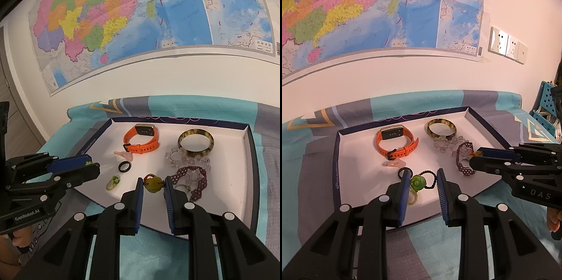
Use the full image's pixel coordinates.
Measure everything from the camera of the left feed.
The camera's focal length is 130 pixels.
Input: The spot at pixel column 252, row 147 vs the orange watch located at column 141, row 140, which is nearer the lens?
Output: The spot at pixel column 252, row 147
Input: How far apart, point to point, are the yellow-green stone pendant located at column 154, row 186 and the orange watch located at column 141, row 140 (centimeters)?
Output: 15 centimeters
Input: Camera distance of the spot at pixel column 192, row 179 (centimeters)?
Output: 16 centimeters
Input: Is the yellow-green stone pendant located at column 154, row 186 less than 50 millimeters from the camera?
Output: No
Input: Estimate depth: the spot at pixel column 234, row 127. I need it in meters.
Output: 0.18 meters
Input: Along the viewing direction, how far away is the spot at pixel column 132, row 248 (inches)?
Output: 5 inches
